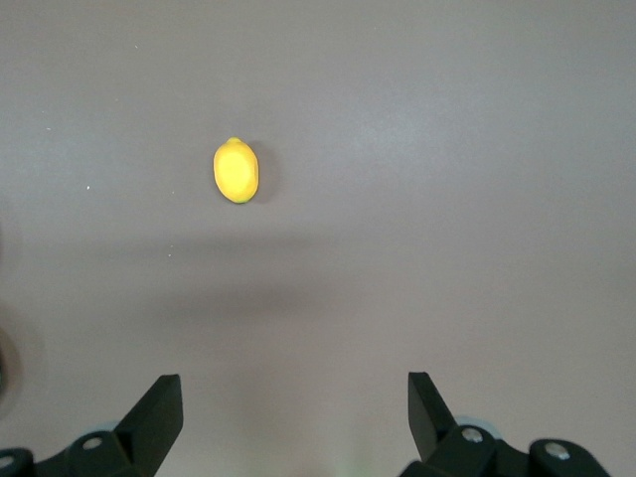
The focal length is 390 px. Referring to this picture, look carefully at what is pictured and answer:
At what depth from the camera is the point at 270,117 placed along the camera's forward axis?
1.844 ft

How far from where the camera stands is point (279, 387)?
63.5 centimetres

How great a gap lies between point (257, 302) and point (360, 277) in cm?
16.6

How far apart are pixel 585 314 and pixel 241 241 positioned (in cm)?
55.2

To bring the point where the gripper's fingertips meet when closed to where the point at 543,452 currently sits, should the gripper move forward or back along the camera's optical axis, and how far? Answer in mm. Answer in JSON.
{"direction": "back", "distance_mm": 68}

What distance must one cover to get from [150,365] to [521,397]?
24.16 inches

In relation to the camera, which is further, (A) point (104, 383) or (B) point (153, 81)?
(A) point (104, 383)

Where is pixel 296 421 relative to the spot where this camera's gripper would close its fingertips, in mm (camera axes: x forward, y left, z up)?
(482, 29, -247)

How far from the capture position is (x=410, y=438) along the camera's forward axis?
64.6 cm

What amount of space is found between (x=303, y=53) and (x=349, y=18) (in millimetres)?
79

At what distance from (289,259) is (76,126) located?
0.38 metres

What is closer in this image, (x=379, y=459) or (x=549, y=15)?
(x=549, y=15)

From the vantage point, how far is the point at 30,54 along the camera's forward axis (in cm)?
55.4

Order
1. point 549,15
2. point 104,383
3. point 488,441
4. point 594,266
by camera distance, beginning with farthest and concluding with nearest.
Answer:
point 104,383, point 594,266, point 549,15, point 488,441

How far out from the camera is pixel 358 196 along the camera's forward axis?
1.897 feet

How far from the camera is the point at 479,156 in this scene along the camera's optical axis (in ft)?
1.85

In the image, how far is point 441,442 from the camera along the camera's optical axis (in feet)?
0.35

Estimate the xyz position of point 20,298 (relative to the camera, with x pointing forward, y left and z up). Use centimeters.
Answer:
(61.9, 48.8, -9.5)

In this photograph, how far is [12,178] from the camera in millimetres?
585

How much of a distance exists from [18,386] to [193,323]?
1.076 ft

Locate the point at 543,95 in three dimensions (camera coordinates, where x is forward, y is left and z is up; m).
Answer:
(0.547, -0.319, 0.207)

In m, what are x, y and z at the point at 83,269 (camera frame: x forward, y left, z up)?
(0.608, 0.377, -0.047)

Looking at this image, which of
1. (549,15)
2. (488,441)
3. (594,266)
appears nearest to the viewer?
(488,441)

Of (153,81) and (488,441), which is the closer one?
(488,441)

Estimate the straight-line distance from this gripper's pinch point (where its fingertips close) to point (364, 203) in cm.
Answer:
43.8

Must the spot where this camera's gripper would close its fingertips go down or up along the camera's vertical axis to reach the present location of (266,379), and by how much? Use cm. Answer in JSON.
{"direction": "down", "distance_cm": 17.0}

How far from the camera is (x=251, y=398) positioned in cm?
64.0
